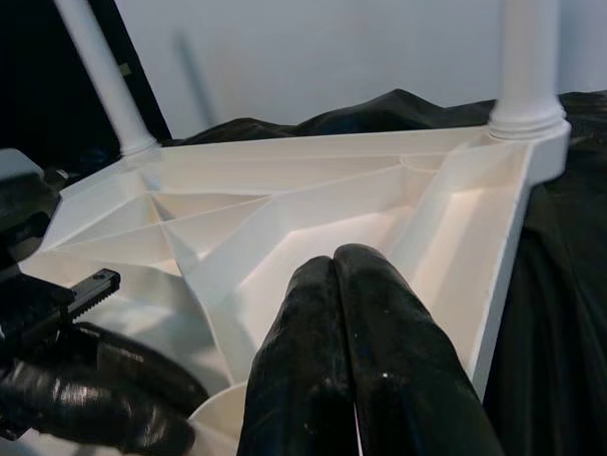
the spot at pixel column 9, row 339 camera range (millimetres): 146
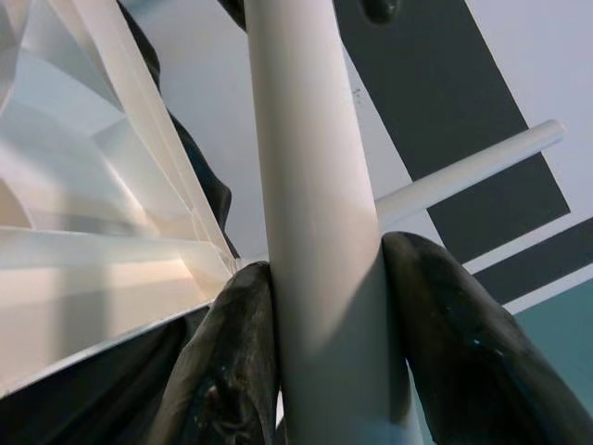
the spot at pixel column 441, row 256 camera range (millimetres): 74
